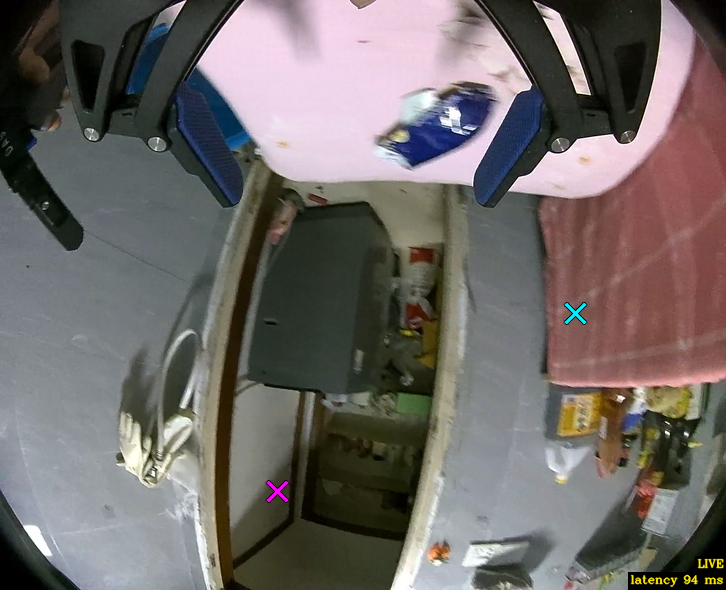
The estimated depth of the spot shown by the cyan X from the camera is 38.8 centimetres.
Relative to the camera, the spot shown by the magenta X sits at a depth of 137.4 centimetres.
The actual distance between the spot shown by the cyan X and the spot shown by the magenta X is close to 187.3 centimetres.
